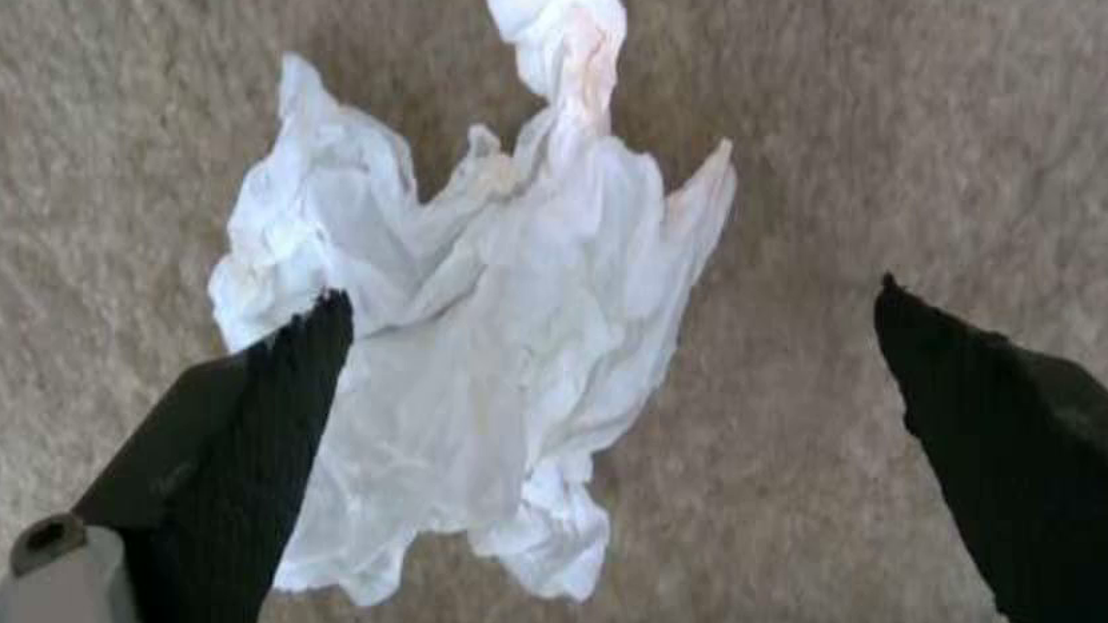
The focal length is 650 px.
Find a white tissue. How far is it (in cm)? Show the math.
Position in the image: (521, 299)
Edge pixels: (244, 183), (674, 336)
Span in pixels = sqrt((674 - 244)**2 + (336 - 183)**2) = 456 px
Real span ~ 8.4 cm
Distance = focal length * real span / span in pixels = 650 * 8.4 / 456 = 12.0 cm
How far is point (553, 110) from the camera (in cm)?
11.3
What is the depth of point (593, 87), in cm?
11.2
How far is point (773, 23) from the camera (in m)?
0.105
